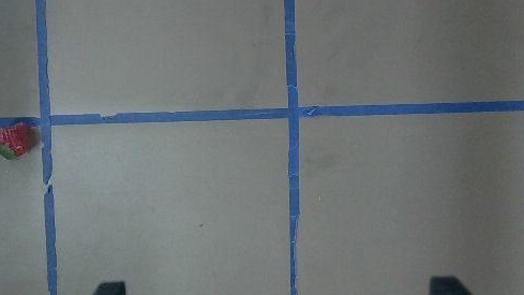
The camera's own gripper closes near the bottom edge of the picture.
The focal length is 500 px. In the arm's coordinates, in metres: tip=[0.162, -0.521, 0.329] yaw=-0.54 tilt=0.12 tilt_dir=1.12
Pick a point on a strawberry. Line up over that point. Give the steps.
Strawberry: pixel (11, 143)
Spot straight below the gripper: (257, 175)
Offset right in the picture ~ -0.228 m
Offset up in the picture ~ 0.038 m
Picture right, in the arm's axes = (cos(yaw), sin(yaw)) = (cos(-0.54), sin(-0.54)) = (0.858, -0.514)
Picture up, in the arm's axes = (-sin(yaw), cos(yaw)) = (0.514, 0.858)
Move = offset right * picture right + offset up * picture up = -0.228 * (0.858, -0.514) + 0.038 * (0.514, 0.858) = (-0.176, 0.150) m
New position = tip + move = (0.162, -0.521) + (-0.176, 0.150) = (-0.014, -0.371) m
Distance to move = sqrt((-0.176)**2 + 0.150**2) = 0.231 m
Already lined up (within 0.02 m)? 0.231 >= 0.02, so no
